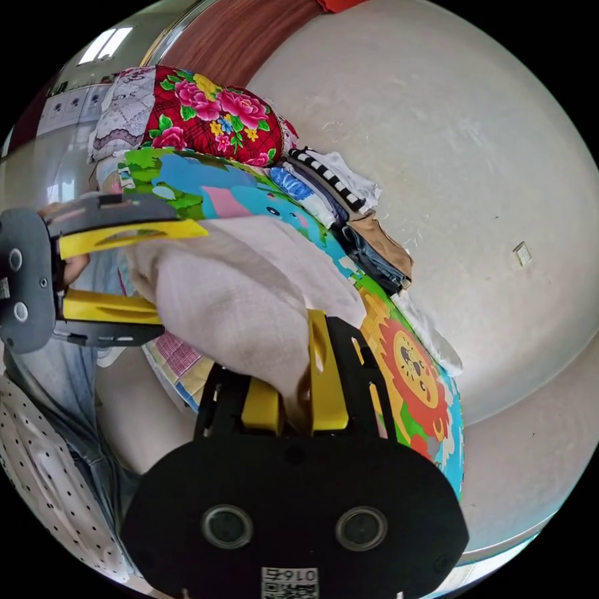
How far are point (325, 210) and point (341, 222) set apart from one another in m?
0.091

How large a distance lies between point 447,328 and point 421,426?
38.18 inches

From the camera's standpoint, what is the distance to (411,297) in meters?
1.084

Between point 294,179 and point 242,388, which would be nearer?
point 242,388

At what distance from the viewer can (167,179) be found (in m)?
0.371

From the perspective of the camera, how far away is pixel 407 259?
2.836 ft

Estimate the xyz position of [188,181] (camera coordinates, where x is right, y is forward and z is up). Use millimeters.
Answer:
(-308, 419, 338)

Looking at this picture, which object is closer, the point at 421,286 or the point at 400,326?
the point at 400,326

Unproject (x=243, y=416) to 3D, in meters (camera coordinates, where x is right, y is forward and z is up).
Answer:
(-0.020, 0.057, -0.041)

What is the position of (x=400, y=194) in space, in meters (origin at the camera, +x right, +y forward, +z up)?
(0.586, 0.918, 0.617)

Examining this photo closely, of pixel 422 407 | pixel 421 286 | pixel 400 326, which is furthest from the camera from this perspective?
pixel 421 286

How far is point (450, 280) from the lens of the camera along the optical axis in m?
0.936

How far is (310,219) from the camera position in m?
0.798

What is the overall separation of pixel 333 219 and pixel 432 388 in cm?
79.5

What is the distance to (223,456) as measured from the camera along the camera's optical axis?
0.040 metres

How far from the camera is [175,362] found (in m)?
0.222

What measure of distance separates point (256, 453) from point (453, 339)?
4.842 ft

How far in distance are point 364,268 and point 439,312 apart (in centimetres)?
70.6

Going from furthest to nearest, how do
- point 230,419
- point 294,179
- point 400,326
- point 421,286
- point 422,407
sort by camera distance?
point 421,286 > point 294,179 > point 400,326 > point 422,407 > point 230,419

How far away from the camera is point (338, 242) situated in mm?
817

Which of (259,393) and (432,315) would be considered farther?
(432,315)

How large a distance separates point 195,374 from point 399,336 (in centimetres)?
61.6

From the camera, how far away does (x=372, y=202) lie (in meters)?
0.787
